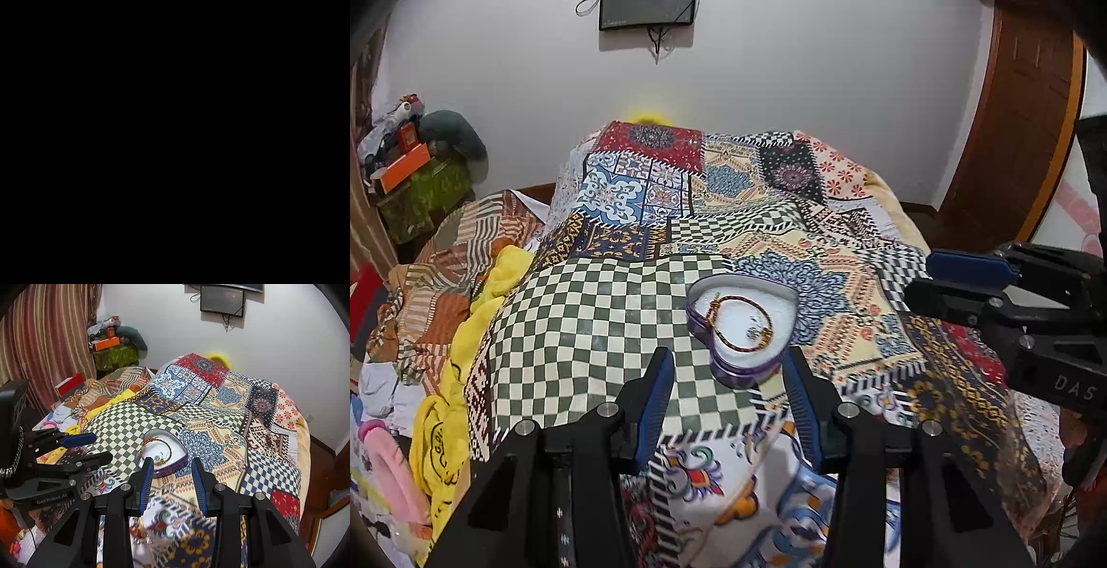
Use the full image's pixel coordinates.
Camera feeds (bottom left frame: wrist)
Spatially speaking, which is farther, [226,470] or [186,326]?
[186,326]

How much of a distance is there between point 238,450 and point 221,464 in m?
0.062

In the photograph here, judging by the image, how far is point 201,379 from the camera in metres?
0.558

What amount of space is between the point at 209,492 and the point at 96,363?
1909 mm

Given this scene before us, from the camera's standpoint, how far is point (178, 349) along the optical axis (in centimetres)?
131.5

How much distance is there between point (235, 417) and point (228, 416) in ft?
0.072

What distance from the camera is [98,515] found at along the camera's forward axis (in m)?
0.062

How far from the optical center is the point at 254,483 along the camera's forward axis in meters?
0.216

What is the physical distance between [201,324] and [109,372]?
118.7 centimetres

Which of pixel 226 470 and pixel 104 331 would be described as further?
pixel 104 331

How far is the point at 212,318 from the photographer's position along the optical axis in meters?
0.903

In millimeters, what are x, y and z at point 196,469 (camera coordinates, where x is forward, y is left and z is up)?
(102, -21, -32)

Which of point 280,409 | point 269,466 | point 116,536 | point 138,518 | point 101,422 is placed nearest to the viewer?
point 116,536

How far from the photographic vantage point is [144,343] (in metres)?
1.391

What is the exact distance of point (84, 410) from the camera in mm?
683

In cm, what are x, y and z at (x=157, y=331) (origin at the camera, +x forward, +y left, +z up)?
(125.4, 14.4, 111.2)

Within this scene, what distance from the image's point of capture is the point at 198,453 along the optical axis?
28.2 centimetres
